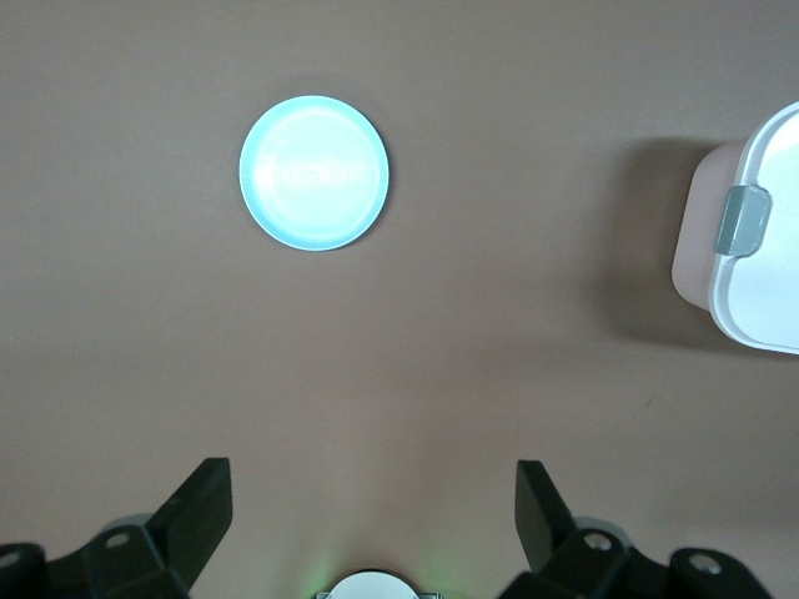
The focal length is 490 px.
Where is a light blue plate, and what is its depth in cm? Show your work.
Location: (315, 161)
Edges: (314, 96), (314, 250)
Span in pixels = 250 - 96 = 154 px
Physical span ≈ 18.5 cm
Distance from the camera = focal length · physical span / span in pixels = 490 · 18.5 / 154 = 58.9 cm
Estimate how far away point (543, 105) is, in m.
0.58
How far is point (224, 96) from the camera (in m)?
0.60
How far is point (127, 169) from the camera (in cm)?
61.8
